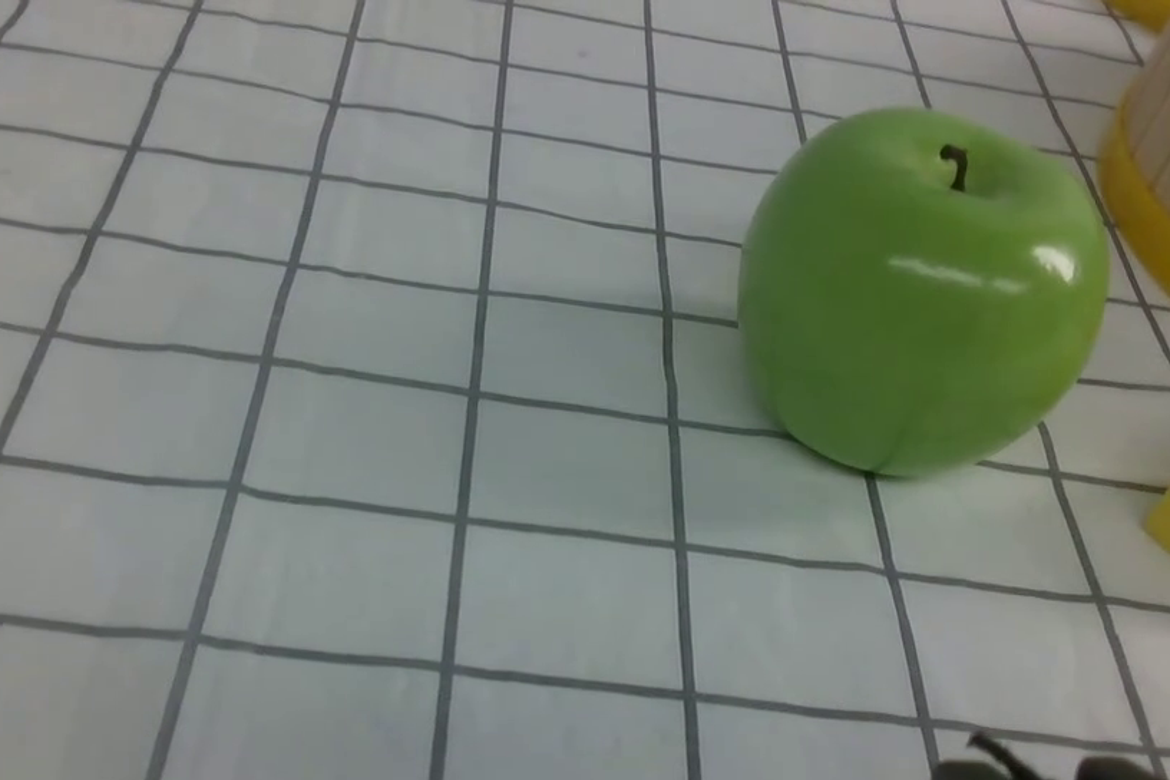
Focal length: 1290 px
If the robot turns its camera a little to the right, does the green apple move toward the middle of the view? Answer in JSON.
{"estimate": "yes"}
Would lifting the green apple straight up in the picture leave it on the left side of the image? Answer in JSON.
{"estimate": "no"}
